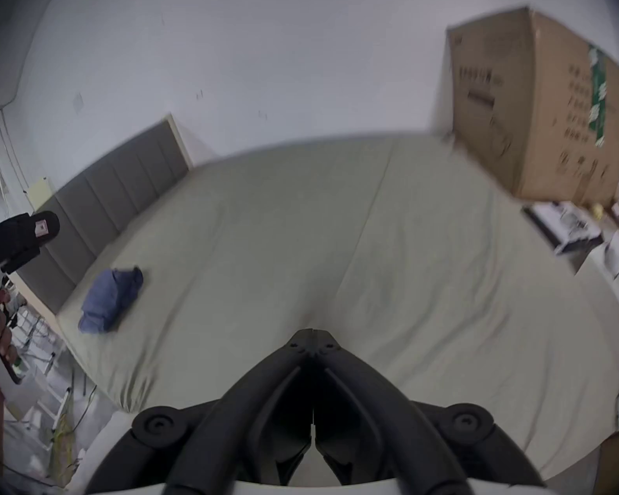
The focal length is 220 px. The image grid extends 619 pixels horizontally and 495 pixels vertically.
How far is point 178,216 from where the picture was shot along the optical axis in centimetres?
70.9

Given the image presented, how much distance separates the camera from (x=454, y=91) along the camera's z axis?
26.38 inches

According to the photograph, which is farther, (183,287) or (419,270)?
(183,287)

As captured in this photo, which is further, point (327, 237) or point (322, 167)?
point (322, 167)

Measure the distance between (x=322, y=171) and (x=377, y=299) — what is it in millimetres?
493

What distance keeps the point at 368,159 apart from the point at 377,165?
64 mm

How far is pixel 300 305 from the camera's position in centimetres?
35.0

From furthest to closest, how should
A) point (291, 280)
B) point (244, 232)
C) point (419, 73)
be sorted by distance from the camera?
point (419, 73), point (244, 232), point (291, 280)

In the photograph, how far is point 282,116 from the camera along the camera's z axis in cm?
96.7

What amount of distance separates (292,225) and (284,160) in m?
0.468

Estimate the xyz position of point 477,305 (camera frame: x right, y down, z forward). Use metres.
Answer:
(0.258, 0.092, 0.272)

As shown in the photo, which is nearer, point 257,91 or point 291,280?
point 291,280

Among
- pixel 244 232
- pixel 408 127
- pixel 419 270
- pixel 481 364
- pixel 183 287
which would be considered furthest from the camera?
pixel 408 127

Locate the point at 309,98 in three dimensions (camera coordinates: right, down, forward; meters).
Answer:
(-0.003, -0.689, 0.882)

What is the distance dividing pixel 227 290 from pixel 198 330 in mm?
95

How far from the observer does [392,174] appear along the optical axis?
58.9 centimetres

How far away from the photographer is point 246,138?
1.082 metres

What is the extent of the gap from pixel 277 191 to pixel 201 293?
379mm

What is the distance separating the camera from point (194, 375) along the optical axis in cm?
28.5

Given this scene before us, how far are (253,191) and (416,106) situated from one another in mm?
809

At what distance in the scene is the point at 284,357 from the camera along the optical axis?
0.082 metres

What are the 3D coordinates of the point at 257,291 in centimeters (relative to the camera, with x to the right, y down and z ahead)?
(-9.3, 7.9, 38.9)

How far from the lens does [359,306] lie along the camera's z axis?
0.327 metres
